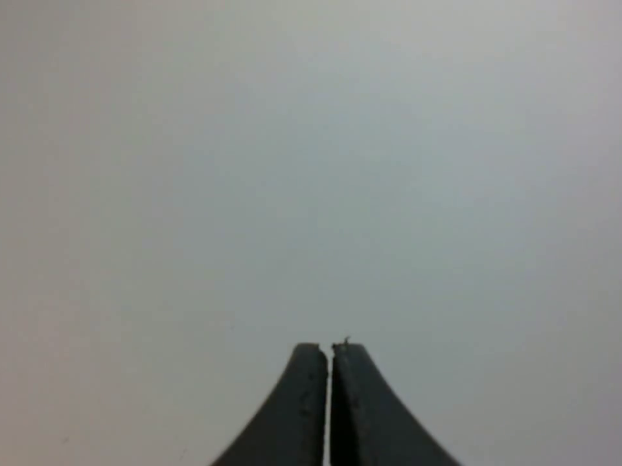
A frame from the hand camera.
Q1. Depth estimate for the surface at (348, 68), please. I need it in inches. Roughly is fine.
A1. ~22 in

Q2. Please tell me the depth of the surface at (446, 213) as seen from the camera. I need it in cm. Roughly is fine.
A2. ~56 cm

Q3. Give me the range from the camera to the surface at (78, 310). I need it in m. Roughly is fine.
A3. ~0.55 m

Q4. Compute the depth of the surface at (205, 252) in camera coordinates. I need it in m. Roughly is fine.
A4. ~0.56 m

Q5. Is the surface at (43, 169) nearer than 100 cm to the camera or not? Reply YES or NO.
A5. YES

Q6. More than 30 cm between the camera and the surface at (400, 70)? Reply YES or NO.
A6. YES

